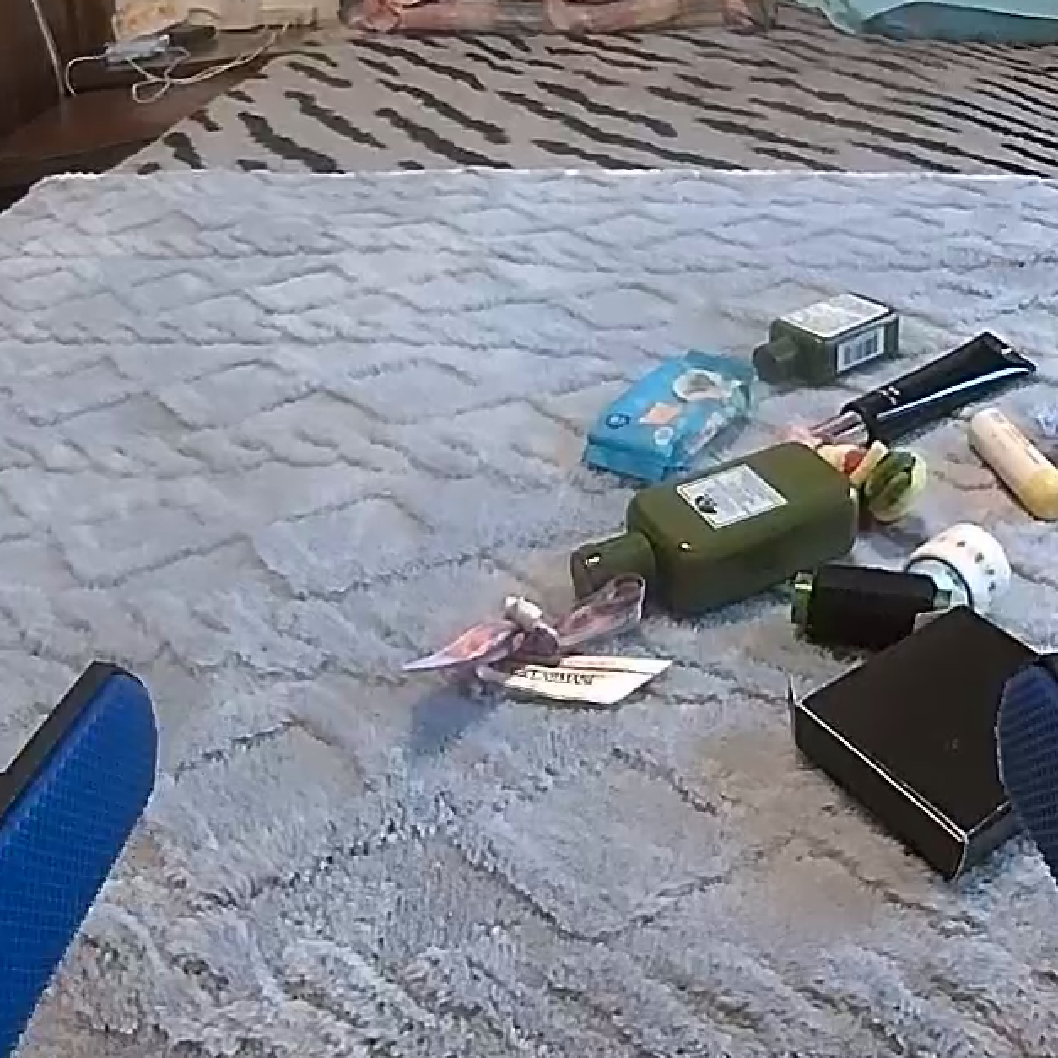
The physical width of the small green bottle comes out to five centimetres.
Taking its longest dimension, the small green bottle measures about eleven centimetres.
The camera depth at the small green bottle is thirty-six centimetres.
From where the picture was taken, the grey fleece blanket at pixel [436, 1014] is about twenty-two centimetres away.
